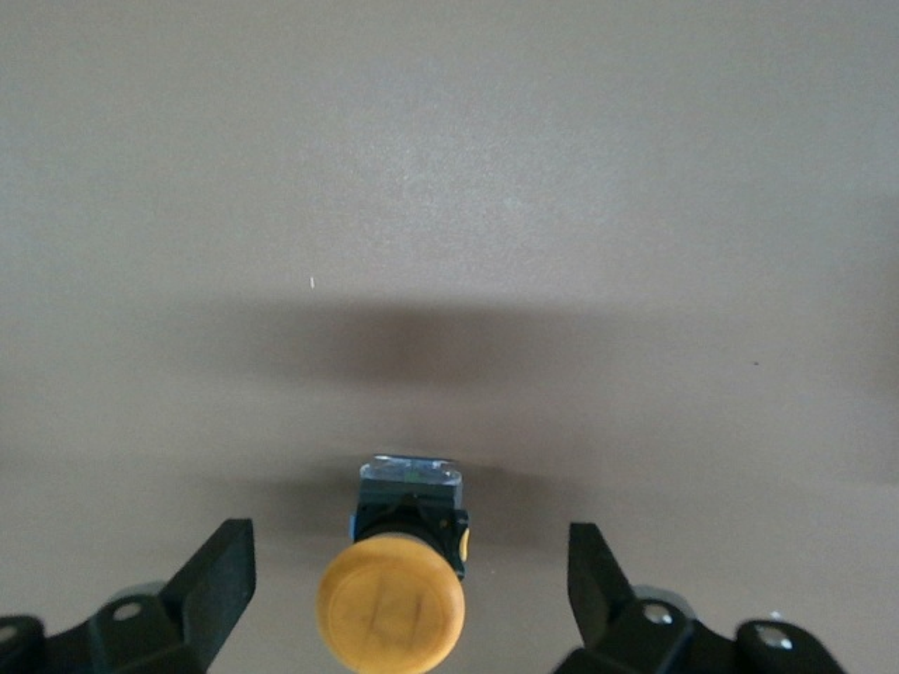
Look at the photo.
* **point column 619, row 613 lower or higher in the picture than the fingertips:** lower
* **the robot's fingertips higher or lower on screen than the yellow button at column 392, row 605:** higher
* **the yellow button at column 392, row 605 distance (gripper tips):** 3.2 cm
